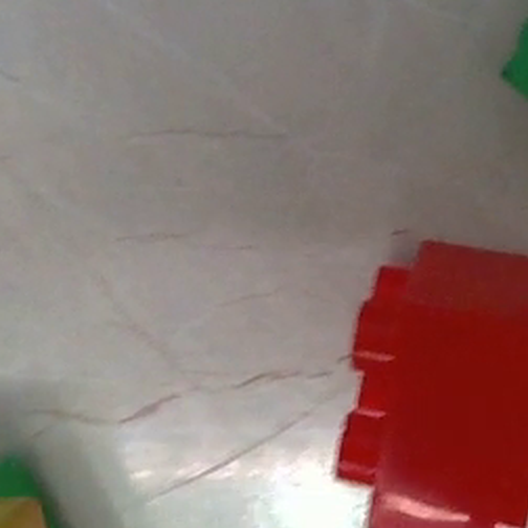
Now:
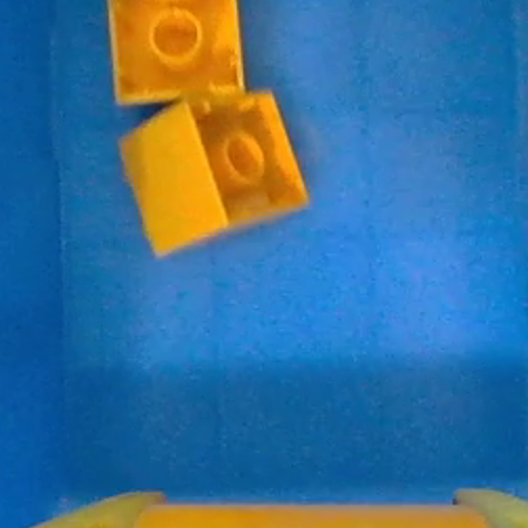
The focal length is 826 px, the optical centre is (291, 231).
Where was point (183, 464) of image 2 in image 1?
out of view
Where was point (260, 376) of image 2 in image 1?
out of view
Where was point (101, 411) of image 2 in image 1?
out of view
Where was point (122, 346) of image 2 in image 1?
out of view
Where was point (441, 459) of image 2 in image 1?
out of view
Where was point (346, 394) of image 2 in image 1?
out of view
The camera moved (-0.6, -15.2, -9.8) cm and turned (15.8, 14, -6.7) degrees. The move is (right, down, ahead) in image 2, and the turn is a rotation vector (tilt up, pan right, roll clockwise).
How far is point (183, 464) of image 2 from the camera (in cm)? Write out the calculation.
Match in image 1: out of view, so can't triangulate
Depth ≈ 22.0 cm
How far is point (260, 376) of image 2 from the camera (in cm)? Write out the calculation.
Match in image 1: out of view, so can't triangulate
Depth ≈ 22.1 cm
